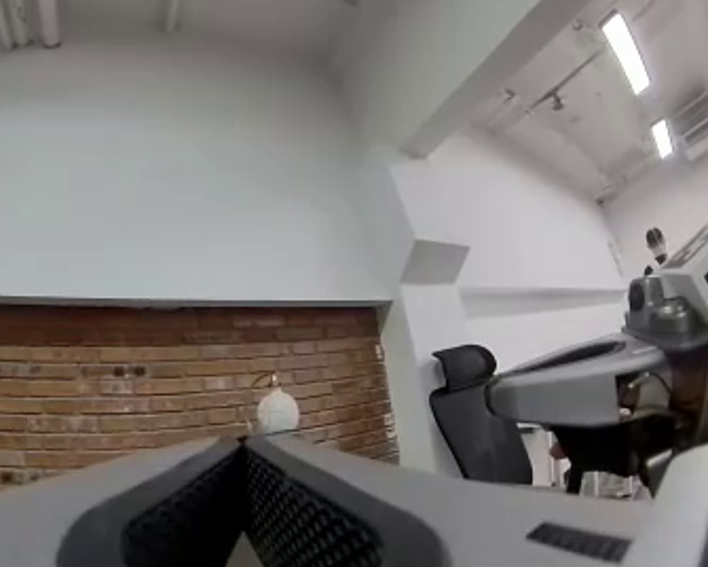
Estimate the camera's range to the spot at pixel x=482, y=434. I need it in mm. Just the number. 1247
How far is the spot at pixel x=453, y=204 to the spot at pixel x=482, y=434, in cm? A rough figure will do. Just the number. 111
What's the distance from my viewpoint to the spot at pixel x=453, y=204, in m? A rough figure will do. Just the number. 1.73
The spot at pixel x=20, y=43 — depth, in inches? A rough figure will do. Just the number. 30
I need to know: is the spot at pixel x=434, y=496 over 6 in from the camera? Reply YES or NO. NO.
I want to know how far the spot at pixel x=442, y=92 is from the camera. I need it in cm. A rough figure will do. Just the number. 140
